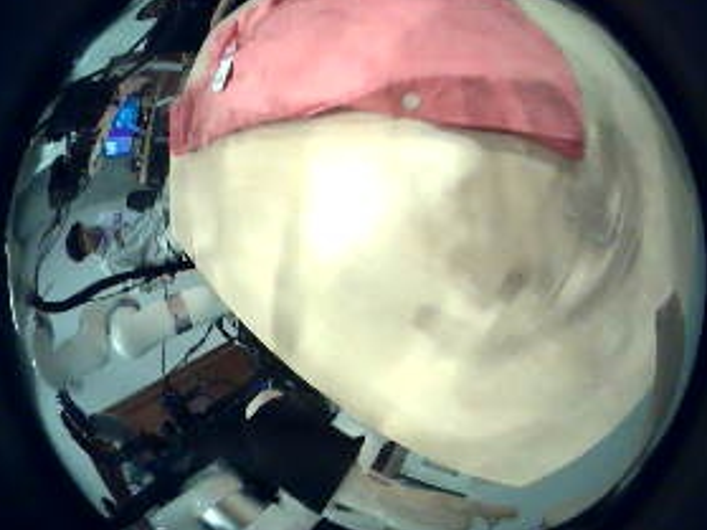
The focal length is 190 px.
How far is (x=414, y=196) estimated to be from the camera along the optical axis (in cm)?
13.5

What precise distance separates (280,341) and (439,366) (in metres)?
0.24

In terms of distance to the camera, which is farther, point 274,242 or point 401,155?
point 274,242

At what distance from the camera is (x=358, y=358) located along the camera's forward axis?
0.20 meters

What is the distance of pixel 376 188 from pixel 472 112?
0.306ft

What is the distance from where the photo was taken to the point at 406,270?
0.15 meters

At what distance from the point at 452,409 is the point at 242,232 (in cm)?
35.9

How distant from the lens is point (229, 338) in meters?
0.51

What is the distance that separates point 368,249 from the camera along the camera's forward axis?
0.17 m

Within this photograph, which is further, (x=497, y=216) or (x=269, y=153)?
(x=269, y=153)

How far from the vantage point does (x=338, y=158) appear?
0.16m

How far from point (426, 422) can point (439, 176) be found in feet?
0.86

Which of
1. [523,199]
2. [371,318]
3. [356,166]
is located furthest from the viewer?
[371,318]

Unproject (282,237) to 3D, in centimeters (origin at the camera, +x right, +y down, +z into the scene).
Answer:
(-8.4, -3.3, 21.6)

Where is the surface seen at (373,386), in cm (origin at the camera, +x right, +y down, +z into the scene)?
(2.4, 14.7, 20.5)

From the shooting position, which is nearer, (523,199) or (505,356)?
(523,199)

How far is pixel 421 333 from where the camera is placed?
0.16 metres

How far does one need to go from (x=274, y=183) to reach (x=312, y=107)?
0.10 meters

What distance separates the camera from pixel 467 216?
120mm

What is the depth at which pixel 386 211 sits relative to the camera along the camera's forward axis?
14.9cm

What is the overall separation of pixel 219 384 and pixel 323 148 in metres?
1.04

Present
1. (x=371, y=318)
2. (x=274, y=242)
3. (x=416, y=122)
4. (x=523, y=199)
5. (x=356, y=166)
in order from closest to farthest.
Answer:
(x=523, y=199), (x=416, y=122), (x=356, y=166), (x=371, y=318), (x=274, y=242)

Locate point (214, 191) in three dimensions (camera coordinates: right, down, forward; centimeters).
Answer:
(-25.3, -13.5, 28.6)
